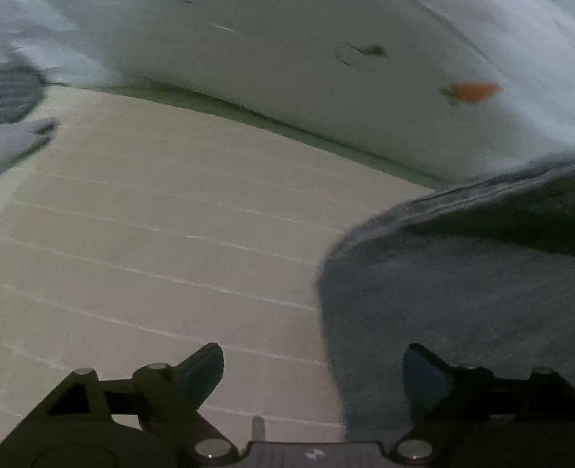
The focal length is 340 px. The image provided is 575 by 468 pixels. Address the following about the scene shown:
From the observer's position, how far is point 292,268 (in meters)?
0.286

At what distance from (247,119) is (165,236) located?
0.227 meters

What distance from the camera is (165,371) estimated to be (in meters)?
0.092

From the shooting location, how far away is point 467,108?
33.5 cm

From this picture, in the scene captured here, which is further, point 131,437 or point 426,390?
point 426,390

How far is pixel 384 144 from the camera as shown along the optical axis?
16.68 inches

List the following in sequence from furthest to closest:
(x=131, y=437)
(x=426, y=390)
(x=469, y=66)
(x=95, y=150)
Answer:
(x=95, y=150) > (x=469, y=66) > (x=426, y=390) > (x=131, y=437)

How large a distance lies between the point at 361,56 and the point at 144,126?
270 millimetres

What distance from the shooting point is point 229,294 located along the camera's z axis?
256 mm

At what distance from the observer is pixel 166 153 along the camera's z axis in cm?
35.6

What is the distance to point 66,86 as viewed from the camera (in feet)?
1.405

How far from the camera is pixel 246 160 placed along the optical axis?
1.228 ft

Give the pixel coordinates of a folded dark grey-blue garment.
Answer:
[497, 292]

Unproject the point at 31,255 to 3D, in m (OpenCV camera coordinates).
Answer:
(-0.226, 0.013, 0.233)

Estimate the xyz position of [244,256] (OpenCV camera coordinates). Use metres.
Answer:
(-0.036, 0.019, 0.284)

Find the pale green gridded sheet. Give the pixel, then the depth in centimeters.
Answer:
[141,247], 26.7 centimeters

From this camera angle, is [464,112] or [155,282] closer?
[155,282]

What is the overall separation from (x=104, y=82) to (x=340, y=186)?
16.16 inches

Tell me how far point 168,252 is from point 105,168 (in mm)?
139
